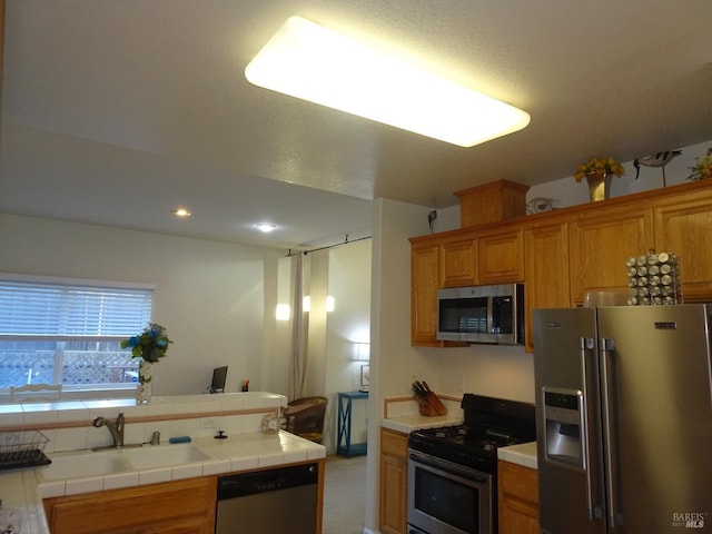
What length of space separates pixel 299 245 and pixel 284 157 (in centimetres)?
378

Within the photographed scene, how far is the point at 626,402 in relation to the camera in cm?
206

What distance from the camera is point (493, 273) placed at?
3211 millimetres

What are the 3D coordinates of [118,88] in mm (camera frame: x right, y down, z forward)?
(-1038, -781, 2127)

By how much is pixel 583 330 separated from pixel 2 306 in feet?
17.9

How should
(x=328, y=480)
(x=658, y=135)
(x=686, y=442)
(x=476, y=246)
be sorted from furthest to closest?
(x=328, y=480) → (x=476, y=246) → (x=658, y=135) → (x=686, y=442)

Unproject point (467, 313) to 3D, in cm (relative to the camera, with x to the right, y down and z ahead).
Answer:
(76, 31, 330)

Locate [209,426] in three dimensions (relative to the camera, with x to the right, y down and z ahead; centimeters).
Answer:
(-88, 97, 294)

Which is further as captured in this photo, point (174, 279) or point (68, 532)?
point (174, 279)

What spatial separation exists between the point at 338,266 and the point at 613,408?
496cm

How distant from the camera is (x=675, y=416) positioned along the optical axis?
1899 millimetres

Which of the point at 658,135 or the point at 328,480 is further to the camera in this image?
the point at 328,480

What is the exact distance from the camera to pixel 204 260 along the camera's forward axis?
625 cm

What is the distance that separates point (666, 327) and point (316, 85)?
1.67 m

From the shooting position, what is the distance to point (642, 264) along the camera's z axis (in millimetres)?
2182

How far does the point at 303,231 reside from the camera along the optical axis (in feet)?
18.8

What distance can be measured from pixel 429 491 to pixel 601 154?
90.7 inches

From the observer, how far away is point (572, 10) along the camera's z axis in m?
1.55

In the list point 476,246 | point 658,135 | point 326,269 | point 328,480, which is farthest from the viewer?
point 326,269

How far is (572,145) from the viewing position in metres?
2.64

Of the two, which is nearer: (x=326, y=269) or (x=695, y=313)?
(x=695, y=313)

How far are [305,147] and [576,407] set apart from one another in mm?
1918

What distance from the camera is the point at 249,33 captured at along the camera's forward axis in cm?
171
